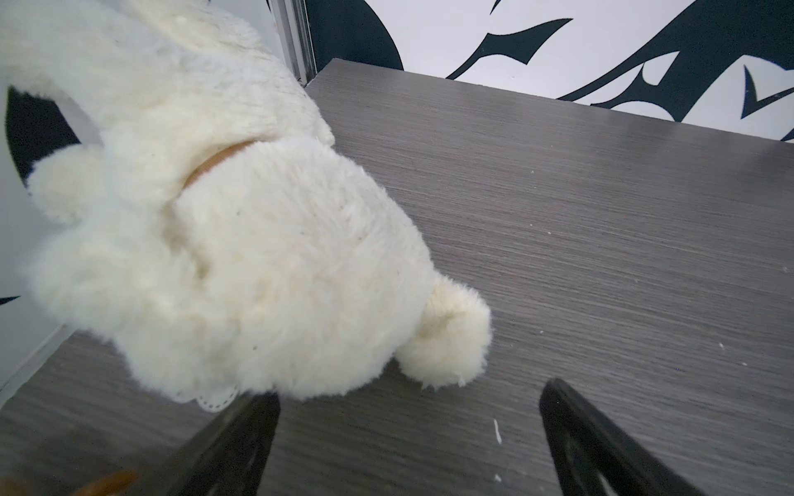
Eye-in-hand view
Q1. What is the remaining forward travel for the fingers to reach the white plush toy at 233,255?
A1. 0.4 inches

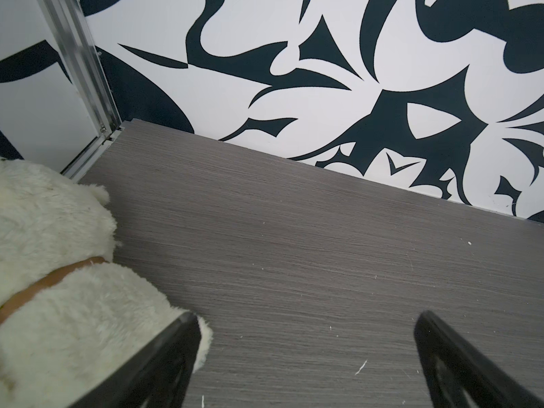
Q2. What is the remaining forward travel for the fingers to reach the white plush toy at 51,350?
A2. 1.3 inches

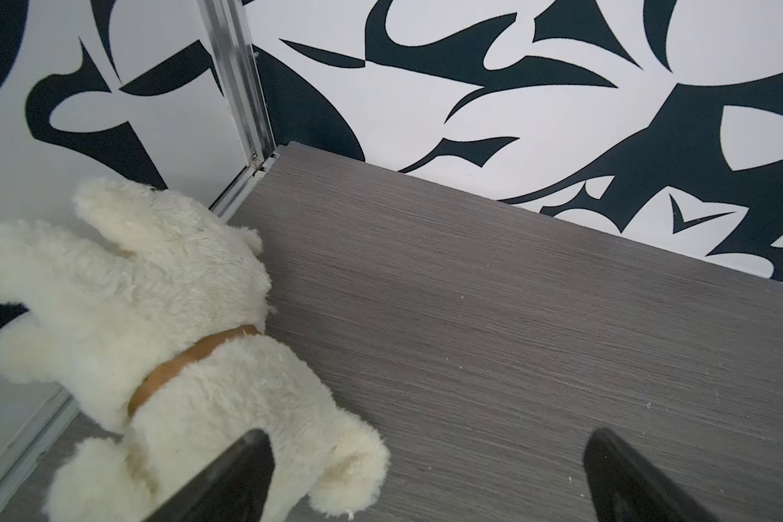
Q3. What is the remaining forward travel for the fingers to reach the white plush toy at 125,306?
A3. 3.8 inches

